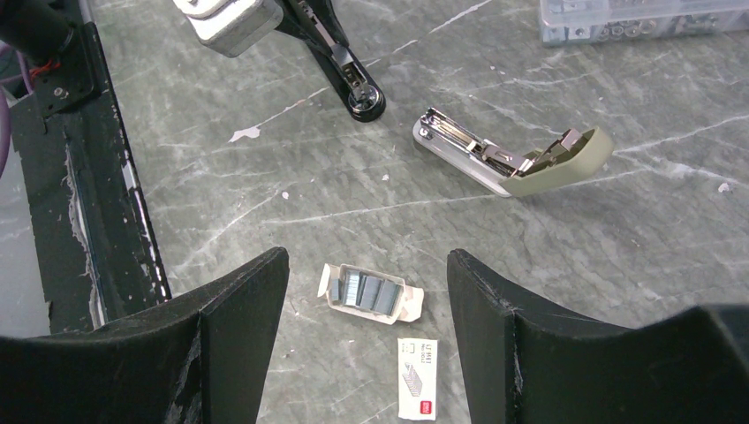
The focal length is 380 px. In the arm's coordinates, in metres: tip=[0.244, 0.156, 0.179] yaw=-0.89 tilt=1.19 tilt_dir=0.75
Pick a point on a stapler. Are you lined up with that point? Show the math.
Stapler: pixel (518, 176)
Where the gripper would land, going straight down: (410, 296)
Error right in the image ≈ 0.084 m
Error up in the image ≈ 0.080 m
Image right, in the arm's axes = (cos(yaw), sin(yaw)) = (cos(-0.89), sin(-0.89)) = (0.629, -0.777)
Image up, in the arm's axes = (-sin(yaw), cos(yaw)) = (0.777, 0.629)
Move = error right * image right + error up * image up = 0.084 * (0.629, -0.777) + 0.080 * (0.777, 0.629) = (0.115, -0.015) m
Target = tip + move = (0.244, 0.156) + (0.115, -0.015) = (0.359, 0.141) m
Length of the move = sqrt(0.115^2 + (-0.015)^2) = 0.116 m
Lined up (within 0.02 m)? 0.116 >= 0.02, so no
